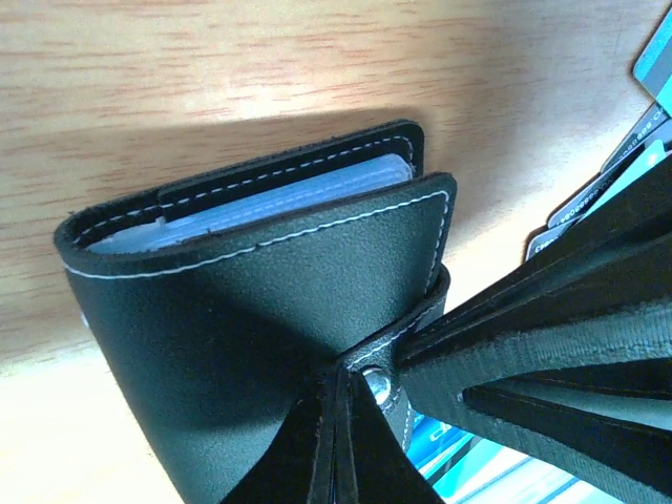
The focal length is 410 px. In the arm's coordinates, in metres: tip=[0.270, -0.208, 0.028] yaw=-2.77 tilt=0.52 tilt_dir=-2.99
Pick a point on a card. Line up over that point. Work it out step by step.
Card: at (652, 70)
Spot straight below the gripper: (296, 335)
Gap right in the picture ≈ 0.117 m
Gap up in the picture ≈ 0.060 m
Picture right, in the arm's axes = (cos(yaw), sin(yaw)) = (cos(-2.77), sin(-2.77)) = (-0.932, -0.363)
Picture up, in the arm's axes = (-sin(yaw), cos(yaw)) = (0.363, -0.932)
Move = gap right · picture right + gap up · picture up = 0.117 · (-0.932, -0.363) + 0.060 · (0.363, -0.932) = (-0.087, -0.098) m
Goal = tip + move = (0.270, -0.208) + (-0.087, -0.098) = (0.183, -0.306) m
Length of the move = √((-0.087)² + (-0.098)²) = 0.131 m
Lined up before moving (within 0.02 m)? 0.131 ≥ 0.02, so no
